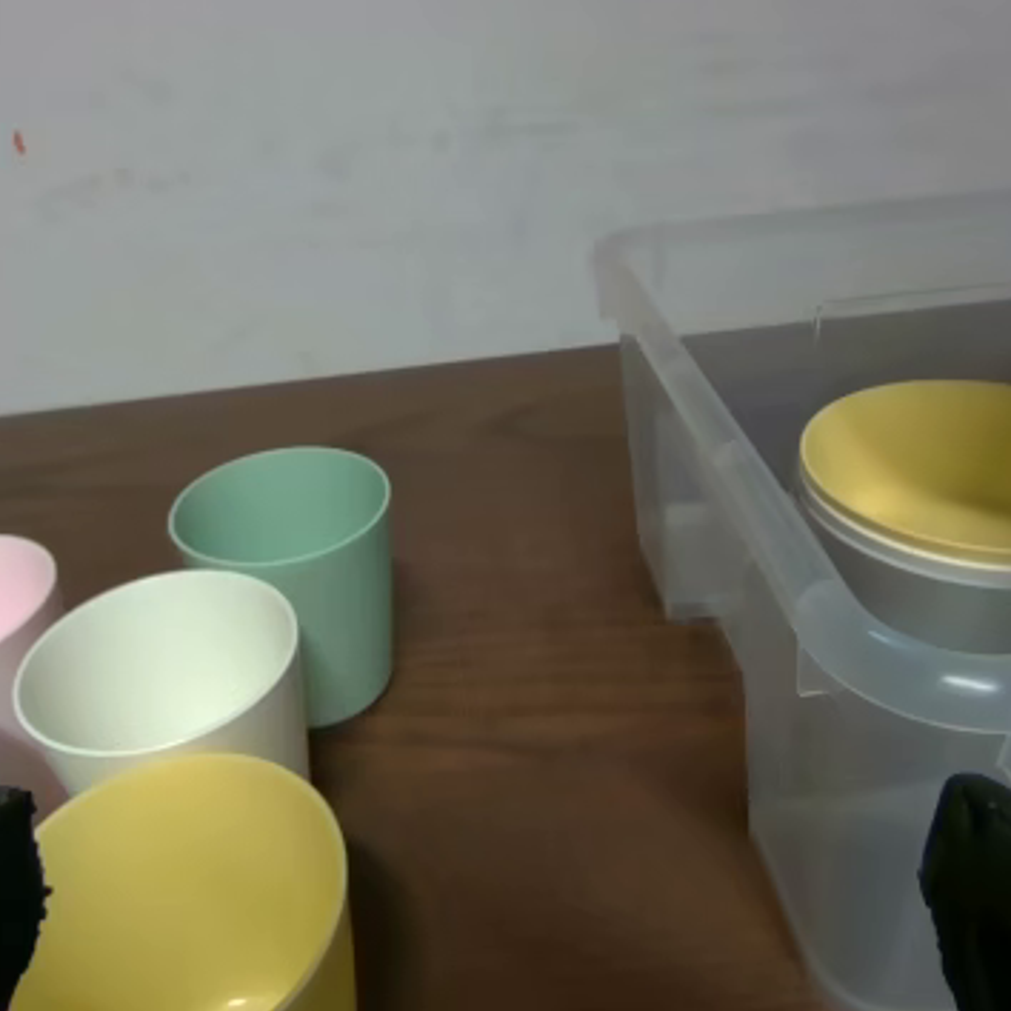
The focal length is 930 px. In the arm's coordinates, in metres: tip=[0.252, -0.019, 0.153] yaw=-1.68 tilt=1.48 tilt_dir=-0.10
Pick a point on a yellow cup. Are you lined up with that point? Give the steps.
Yellow cup: pixel (192, 852)
Going straight down, the gripper lands: below the picture
Offset right in the picture: about -0.073 m
Offset up in the picture: about 0.085 m
Picture right, in the arm's axes = (cos(yaw), sin(yaw)) = (cos(-1.68), sin(-1.68)) = (-0.109, -0.994)
Picture up, in the arm's axes = (-sin(yaw), cos(yaw)) = (0.994, -0.109)
Move = offset right * picture right + offset up * picture up = -0.073 * (-0.109, -0.994) + 0.085 * (0.994, -0.109) = (0.092, 0.063) m
Target = tip + move = (0.252, -0.019) + (0.092, 0.063) = (0.344, 0.044) m
Length of the move = sqrt(0.092^2 + 0.063^2) = 0.112 m
Lined up (within 0.02 m)? 0.112 >= 0.02, so no
